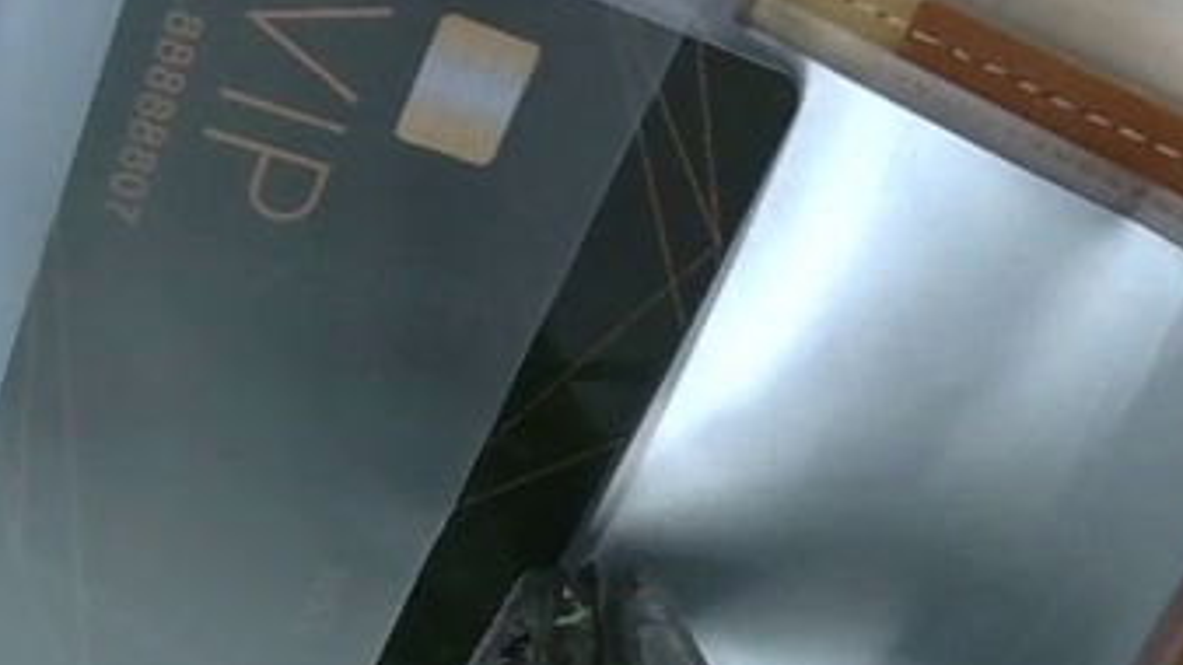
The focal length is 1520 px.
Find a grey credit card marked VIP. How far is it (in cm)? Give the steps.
Pixel: (372, 99)
Opposite edges: (37, 284), (475, 452)
Apparent span = √((475 - 37)² + (452 - 284)²) = 469 px
Actual span ≈ 4.0 cm
Distance from the camera = focal length × actual span / apparent span = 1520 × 4.0 / 469 = 13.0 cm
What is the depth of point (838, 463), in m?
0.136
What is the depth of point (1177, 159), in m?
0.122
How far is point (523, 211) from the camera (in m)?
0.128
